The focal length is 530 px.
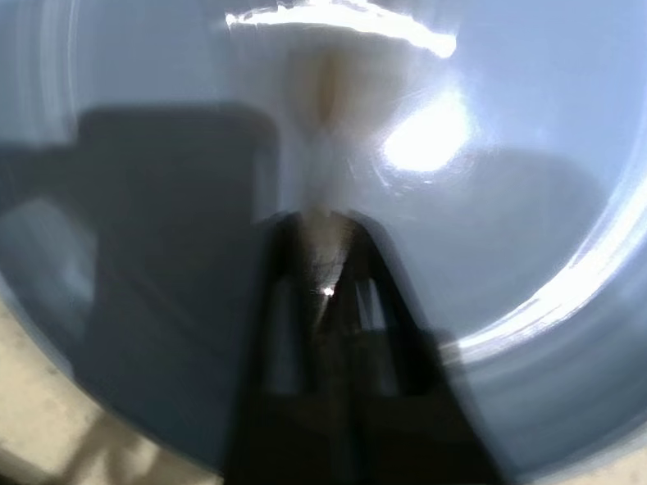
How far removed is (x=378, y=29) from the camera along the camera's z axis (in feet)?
0.408

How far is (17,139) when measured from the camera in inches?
4.65

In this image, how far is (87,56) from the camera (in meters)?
0.119

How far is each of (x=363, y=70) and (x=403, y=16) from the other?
0.57 inches

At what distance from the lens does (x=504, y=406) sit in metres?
0.131

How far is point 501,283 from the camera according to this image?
13.5 cm

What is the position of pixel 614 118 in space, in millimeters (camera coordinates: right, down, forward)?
(67, -29, 129)

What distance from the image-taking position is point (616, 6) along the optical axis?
12.5 centimetres

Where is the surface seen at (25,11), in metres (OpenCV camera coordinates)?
(-0.066, -0.051, 0.113)

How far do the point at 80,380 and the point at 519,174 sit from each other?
0.378 ft

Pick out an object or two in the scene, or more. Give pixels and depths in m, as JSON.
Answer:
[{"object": "fork", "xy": [325, 144], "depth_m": 0.128}]

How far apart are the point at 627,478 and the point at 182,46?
16.2cm

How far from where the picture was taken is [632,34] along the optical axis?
12.6cm

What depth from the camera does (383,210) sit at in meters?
0.132
